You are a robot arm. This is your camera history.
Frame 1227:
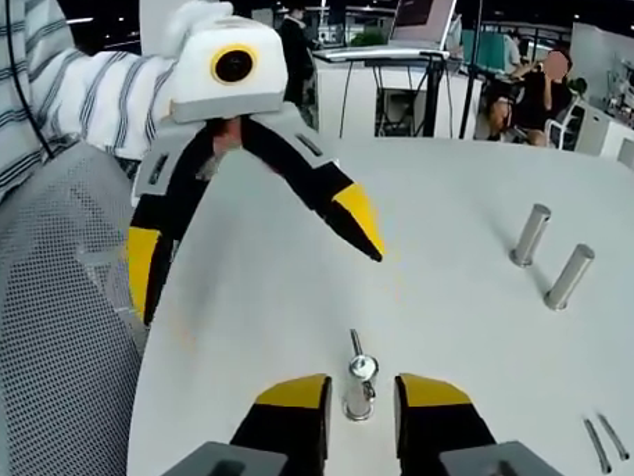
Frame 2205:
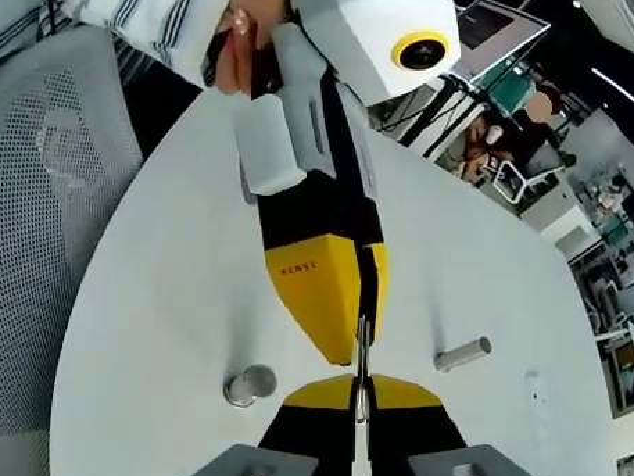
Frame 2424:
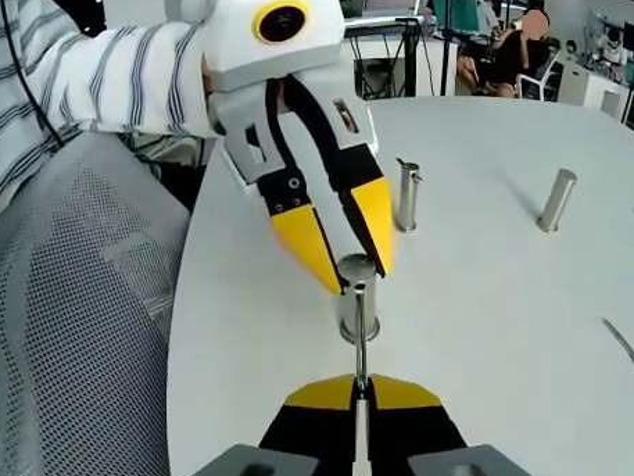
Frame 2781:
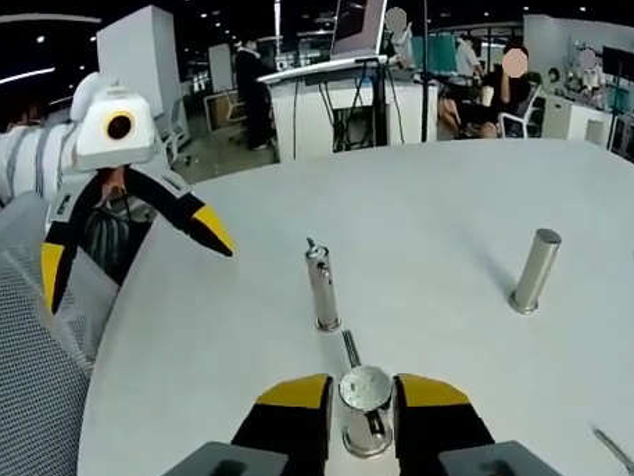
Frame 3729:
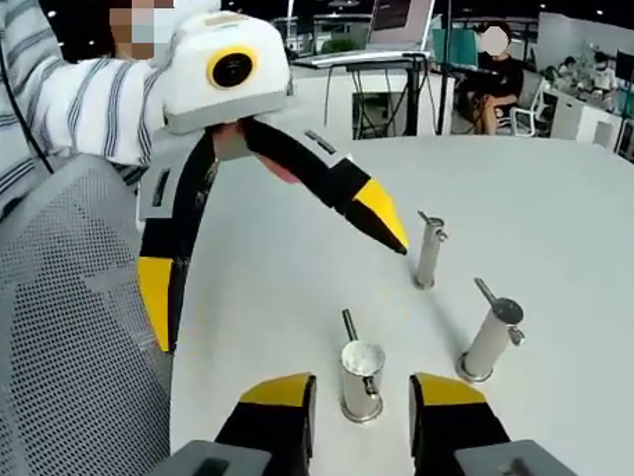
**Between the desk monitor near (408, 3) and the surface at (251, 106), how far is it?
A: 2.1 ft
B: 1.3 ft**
A

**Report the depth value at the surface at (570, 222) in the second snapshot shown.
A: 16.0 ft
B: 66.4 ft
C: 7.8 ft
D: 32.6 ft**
C

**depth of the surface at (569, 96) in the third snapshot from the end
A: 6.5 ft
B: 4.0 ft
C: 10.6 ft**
A

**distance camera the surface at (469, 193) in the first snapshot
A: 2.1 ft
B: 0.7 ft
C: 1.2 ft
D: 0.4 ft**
C

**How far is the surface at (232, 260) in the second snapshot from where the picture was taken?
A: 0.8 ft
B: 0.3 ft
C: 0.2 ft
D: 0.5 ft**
A

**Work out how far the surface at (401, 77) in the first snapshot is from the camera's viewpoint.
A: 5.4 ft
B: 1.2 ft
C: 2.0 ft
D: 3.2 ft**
A

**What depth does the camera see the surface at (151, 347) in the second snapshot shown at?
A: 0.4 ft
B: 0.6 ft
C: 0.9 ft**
B

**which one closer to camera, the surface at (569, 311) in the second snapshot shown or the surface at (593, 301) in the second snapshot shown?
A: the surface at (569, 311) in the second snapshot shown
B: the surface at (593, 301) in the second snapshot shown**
A

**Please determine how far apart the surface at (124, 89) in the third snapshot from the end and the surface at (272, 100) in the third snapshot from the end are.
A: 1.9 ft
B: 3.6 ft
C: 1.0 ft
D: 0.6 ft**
D

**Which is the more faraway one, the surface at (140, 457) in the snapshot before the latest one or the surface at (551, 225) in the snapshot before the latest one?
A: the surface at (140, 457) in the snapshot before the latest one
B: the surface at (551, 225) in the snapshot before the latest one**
B

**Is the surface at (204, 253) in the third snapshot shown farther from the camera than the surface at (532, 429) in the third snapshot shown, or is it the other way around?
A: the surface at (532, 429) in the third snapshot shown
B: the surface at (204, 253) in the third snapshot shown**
B

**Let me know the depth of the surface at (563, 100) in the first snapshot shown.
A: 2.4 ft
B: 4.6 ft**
B

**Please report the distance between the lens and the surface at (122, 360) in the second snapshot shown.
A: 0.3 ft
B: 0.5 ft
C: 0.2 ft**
B

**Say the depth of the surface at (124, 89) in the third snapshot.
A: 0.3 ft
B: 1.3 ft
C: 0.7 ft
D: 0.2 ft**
C

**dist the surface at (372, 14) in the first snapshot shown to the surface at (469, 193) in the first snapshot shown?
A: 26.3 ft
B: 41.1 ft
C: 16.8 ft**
C

